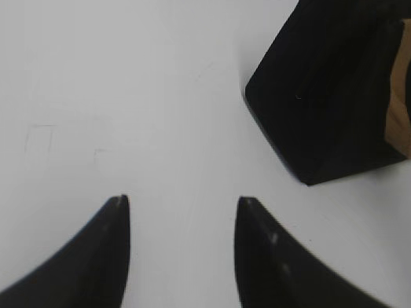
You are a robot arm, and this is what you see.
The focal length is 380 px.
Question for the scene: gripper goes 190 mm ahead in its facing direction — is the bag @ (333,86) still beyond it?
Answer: Yes
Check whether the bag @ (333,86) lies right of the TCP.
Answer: Yes
